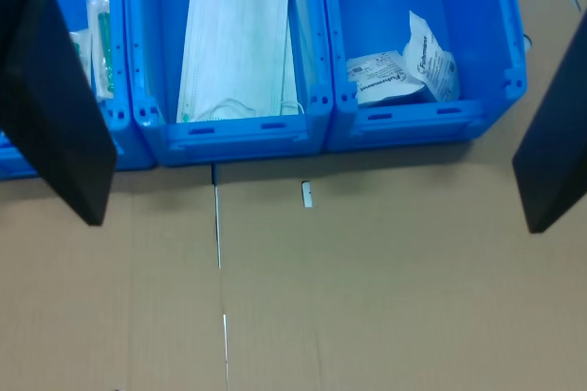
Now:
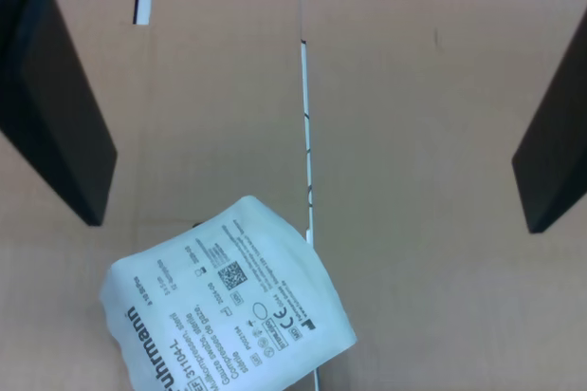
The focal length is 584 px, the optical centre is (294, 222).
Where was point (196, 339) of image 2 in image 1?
out of view
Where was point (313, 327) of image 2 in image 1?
out of view
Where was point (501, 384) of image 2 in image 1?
out of view
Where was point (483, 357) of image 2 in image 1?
out of view
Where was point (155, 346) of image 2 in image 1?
out of view
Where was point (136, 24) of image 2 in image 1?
out of view
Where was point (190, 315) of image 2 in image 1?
out of view
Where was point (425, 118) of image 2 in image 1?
out of view
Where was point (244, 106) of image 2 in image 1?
out of view
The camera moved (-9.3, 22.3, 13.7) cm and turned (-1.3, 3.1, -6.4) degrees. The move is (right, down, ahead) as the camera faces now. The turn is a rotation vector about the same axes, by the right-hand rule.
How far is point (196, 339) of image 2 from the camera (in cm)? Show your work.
Match in image 1: out of view, so can't triangulate
Depth ≈ 20.6 cm
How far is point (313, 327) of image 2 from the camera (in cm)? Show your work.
Match in image 1: out of view, so can't triangulate
Depth ≈ 21.0 cm
